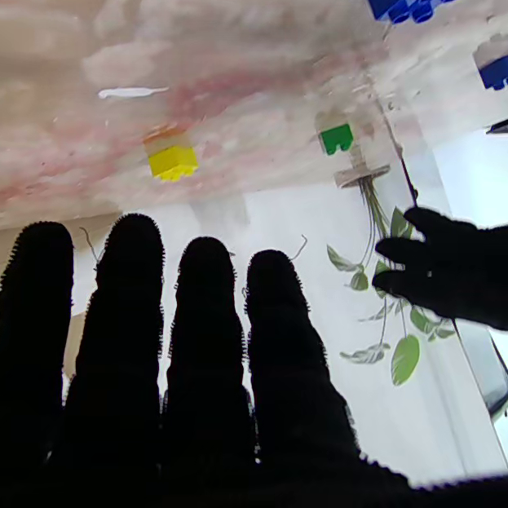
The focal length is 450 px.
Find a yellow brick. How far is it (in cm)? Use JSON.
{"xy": [174, 162], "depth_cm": 40.0}
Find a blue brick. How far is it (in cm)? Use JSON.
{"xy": [506, 70], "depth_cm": 39.6}
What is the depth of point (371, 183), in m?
1.045
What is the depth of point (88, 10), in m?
0.179
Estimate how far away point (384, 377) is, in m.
0.903
